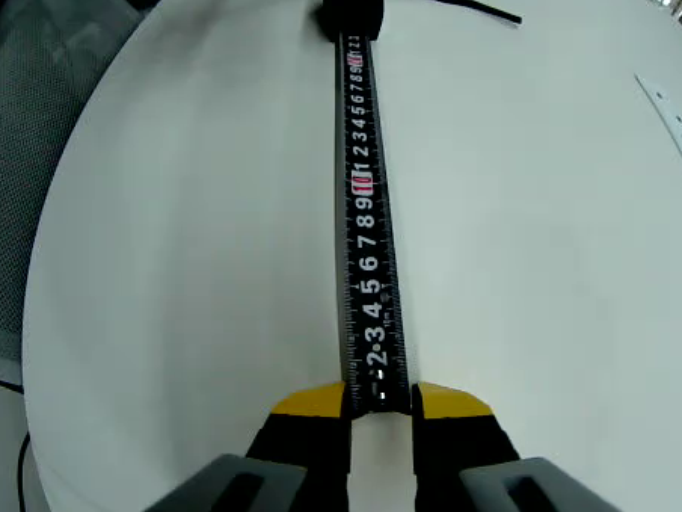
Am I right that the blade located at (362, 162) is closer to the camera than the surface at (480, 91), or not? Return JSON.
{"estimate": true}
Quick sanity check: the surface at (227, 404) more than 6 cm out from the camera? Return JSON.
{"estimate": true}
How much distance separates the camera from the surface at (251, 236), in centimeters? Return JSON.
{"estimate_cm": 15.3}
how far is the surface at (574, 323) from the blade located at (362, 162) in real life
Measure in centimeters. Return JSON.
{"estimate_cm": 13.5}
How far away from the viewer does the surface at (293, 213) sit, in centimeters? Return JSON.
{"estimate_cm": 15.5}
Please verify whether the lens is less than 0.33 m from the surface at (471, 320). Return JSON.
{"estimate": true}
